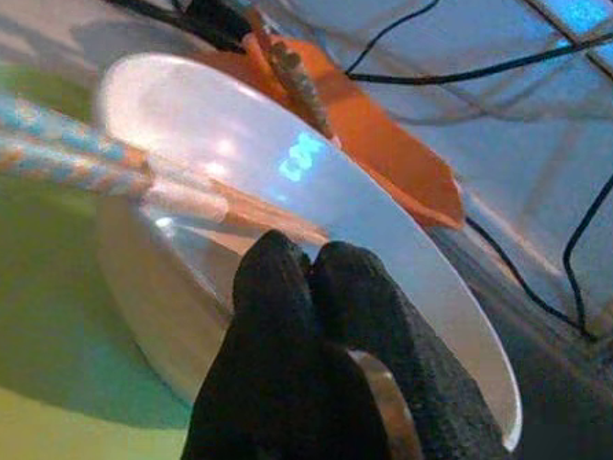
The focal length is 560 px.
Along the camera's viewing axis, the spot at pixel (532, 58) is forty-seven centimetres out.
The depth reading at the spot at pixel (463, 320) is twenty-two centimetres.
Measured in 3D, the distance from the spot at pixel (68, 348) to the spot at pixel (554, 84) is forty-nine centimetres.
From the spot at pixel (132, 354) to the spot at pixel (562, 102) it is forty-eight centimetres.
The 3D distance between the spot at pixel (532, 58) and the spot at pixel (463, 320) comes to thirty-four centimetres.
